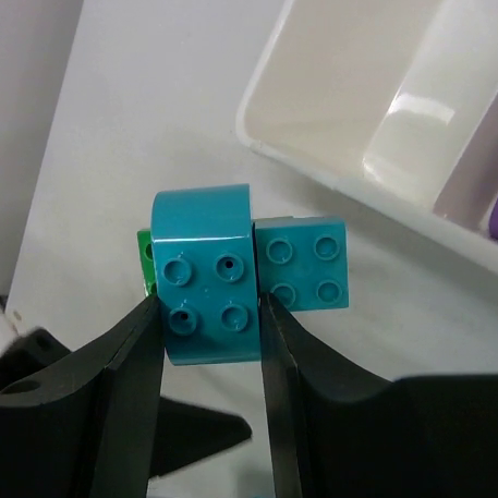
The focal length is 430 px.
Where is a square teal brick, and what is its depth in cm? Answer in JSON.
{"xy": [303, 264], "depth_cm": 14.6}
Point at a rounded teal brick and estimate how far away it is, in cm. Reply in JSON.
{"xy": [205, 277], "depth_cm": 13.3}
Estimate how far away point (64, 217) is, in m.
0.504
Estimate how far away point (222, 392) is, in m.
0.303
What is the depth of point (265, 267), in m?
0.147
